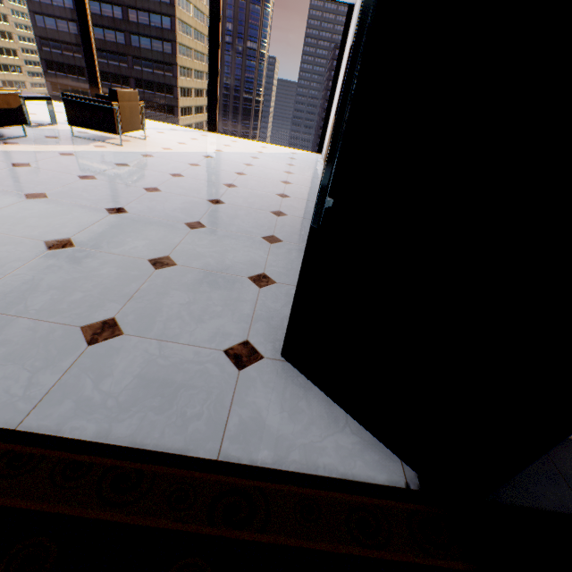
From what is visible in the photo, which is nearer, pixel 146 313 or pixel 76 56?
pixel 146 313

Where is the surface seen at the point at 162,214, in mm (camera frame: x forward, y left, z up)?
(2820, 1221, 701)

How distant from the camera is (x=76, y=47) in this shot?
176 ft

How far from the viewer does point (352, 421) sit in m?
1.32

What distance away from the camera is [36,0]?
165 ft

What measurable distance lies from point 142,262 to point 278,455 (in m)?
1.63

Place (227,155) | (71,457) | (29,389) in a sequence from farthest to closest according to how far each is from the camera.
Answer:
(227,155) → (29,389) → (71,457)

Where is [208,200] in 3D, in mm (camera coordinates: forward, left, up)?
(3369, 911, 1005)

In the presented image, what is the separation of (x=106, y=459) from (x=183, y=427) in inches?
10.6

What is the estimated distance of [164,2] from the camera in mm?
49531

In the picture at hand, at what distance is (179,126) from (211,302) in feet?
24.9

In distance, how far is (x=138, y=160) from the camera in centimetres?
427

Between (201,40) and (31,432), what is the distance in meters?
85.0

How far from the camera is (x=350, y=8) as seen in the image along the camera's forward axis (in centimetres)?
617

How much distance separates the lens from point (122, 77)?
55.8 meters

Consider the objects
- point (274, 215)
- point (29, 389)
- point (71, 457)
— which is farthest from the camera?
point (274, 215)

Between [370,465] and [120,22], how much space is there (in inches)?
2981

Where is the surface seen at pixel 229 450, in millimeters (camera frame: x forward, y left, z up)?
(1120, 222, -646)

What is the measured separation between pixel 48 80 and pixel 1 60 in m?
33.1

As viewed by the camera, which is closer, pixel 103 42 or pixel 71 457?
pixel 71 457

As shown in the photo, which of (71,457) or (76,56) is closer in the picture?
(71,457)

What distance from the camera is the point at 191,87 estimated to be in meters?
62.6

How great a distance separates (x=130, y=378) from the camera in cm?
130
